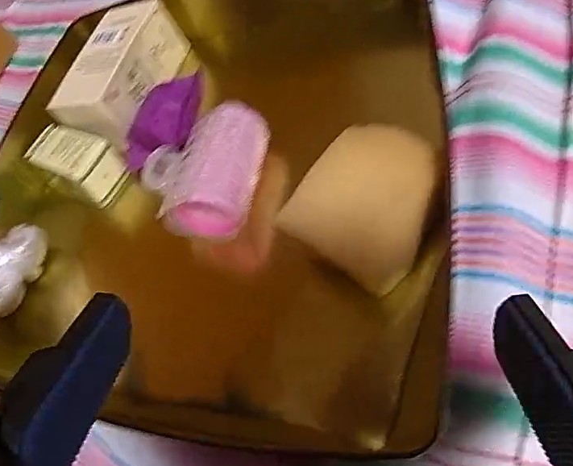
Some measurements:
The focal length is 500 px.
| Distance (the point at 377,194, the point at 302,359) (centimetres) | 8.1 |
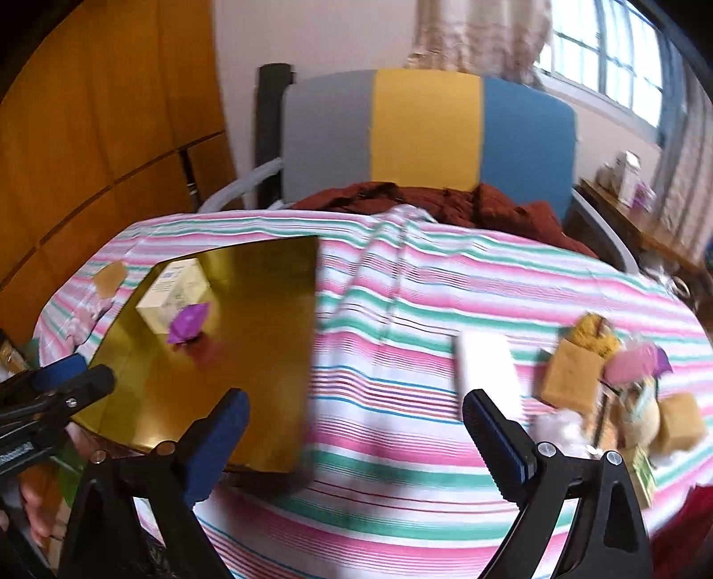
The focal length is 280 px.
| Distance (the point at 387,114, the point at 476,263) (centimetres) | 73.7 |
